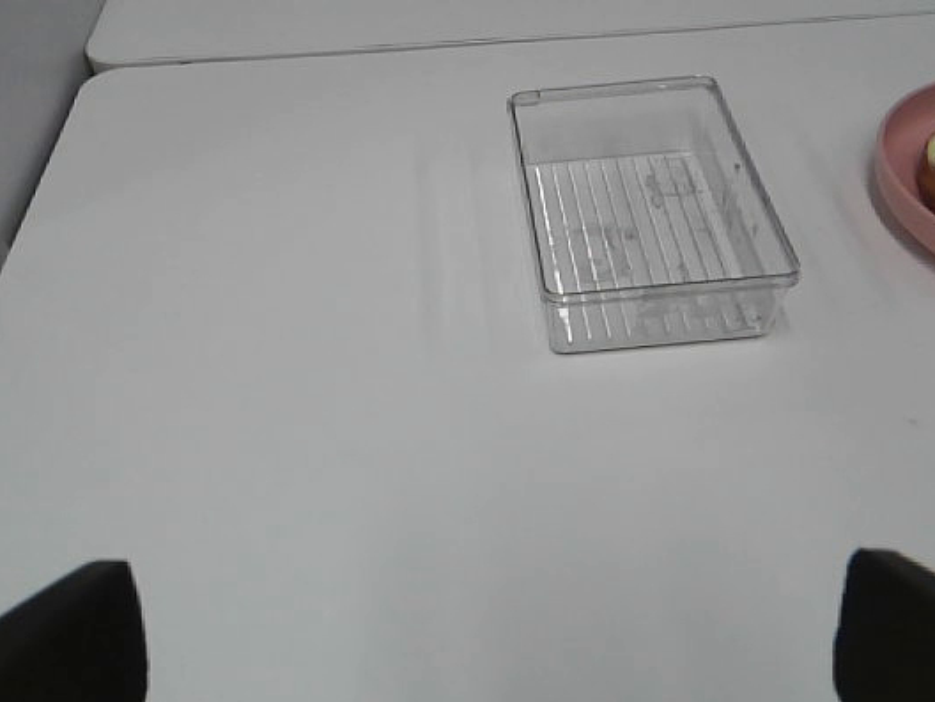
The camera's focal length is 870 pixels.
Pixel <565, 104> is thirty-six millimetres above the work surface.
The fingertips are two hundred forty-five millimetres off the work surface.
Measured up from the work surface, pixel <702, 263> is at zero millimetres.
